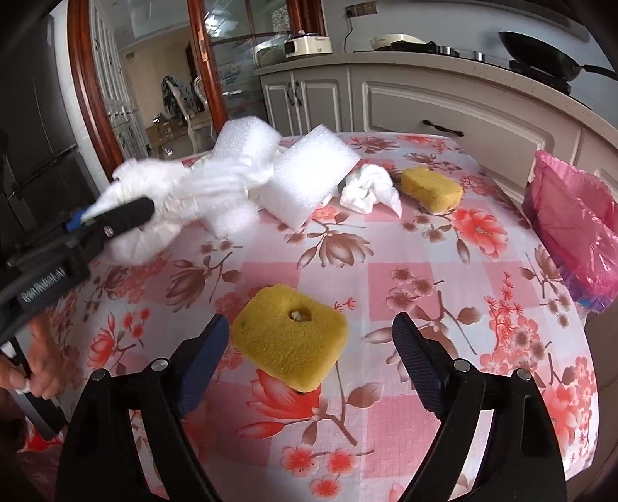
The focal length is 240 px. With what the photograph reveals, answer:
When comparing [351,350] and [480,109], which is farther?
[480,109]

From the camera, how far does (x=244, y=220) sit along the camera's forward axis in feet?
0.842

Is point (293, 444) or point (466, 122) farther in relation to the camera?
point (466, 122)

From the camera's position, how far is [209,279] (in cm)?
21.0

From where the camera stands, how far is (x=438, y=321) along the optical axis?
15.4 centimetres

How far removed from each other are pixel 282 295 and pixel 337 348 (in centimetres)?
4.9

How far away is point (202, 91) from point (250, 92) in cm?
223.3

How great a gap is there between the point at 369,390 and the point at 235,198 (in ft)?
0.495

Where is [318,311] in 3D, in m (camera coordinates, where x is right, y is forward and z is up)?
(0.005, 0.138, -0.033)

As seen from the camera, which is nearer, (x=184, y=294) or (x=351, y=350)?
(x=351, y=350)

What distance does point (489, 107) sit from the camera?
35.4 centimetres

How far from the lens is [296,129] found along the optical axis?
1.121 m

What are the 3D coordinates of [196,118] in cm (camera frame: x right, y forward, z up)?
(-129.9, 215.6, 155.3)

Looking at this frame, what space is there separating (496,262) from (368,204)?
14.7 centimetres

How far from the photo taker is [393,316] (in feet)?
0.535

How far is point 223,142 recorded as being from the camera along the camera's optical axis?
0.804 ft

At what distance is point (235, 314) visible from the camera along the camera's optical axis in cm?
18.1
